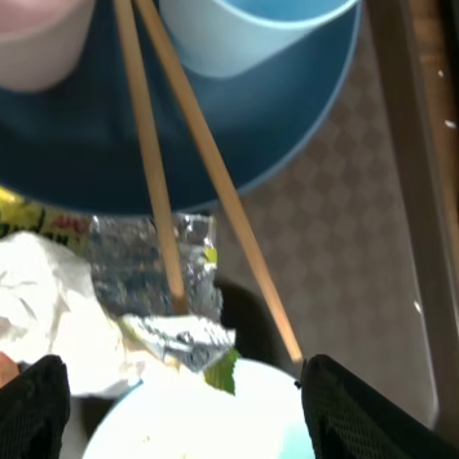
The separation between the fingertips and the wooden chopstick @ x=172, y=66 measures 13 centimeters.
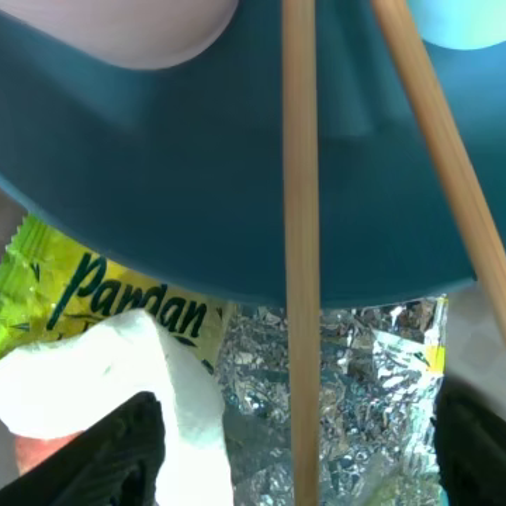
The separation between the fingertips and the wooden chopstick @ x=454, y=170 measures 6 centimeters.
